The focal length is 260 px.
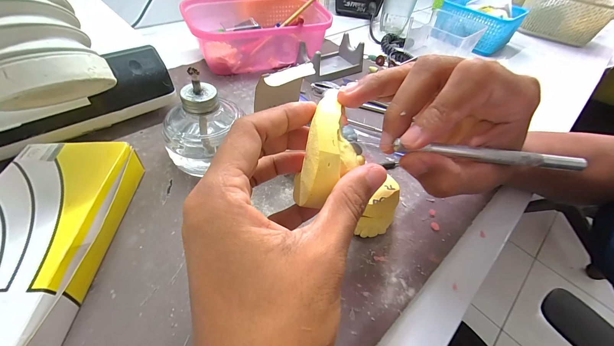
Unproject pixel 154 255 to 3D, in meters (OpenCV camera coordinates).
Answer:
(-0.111, 0.060, 0.187)

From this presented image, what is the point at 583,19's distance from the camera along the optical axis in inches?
21.31

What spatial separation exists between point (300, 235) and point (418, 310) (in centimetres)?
12.6

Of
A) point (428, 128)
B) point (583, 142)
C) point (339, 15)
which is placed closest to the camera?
point (428, 128)

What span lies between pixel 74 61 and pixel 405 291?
0.255 meters

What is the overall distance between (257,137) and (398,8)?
51.5cm

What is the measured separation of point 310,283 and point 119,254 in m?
0.162

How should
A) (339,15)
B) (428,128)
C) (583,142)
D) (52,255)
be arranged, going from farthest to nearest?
(339,15) → (583,142) → (52,255) → (428,128)

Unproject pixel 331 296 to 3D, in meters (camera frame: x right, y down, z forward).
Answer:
(0.010, 0.048, 0.100)

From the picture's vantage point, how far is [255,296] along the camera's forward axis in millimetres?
94

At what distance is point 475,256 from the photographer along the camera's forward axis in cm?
21.4

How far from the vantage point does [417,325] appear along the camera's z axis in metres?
0.174

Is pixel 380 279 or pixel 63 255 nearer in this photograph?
pixel 63 255

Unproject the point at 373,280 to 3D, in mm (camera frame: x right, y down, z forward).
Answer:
(49, 79, 190)

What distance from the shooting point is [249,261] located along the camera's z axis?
98 mm

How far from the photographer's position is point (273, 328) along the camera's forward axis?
3.53 inches

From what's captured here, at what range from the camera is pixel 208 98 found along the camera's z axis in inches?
8.16

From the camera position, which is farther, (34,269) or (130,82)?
(130,82)

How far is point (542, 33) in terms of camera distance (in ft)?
1.911

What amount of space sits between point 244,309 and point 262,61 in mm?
358

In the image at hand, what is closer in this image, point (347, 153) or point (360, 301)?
point (347, 153)

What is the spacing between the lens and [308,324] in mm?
93

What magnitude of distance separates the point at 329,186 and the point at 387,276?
0.104 metres
